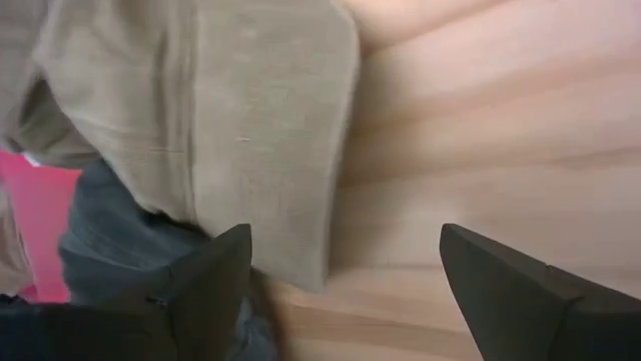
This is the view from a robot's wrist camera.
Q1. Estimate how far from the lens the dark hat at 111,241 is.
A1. Approx. 17.1 cm

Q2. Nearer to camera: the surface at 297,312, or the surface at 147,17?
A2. The surface at 147,17

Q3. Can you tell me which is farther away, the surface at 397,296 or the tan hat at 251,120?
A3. The surface at 397,296

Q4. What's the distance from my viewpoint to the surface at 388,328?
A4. Approx. 15.2 cm

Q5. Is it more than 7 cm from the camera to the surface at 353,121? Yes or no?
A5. Yes

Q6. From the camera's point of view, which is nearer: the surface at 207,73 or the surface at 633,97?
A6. The surface at 633,97

